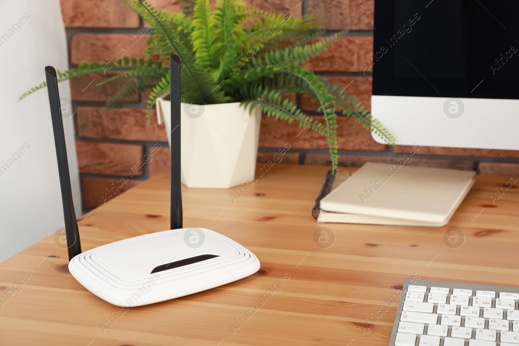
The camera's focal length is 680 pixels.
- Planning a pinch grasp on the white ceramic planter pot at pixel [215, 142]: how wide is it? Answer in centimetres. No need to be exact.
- ~16 cm
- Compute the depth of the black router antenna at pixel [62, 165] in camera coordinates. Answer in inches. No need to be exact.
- ~25 in
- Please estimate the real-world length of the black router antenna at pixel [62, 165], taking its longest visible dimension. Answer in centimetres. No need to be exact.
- ~18 cm
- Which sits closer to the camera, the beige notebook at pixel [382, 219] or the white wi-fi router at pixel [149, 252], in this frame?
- the white wi-fi router
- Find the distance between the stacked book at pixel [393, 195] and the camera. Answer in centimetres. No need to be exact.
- ~81 cm
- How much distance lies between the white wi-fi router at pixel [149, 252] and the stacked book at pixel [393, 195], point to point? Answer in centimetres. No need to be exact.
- ~31 cm
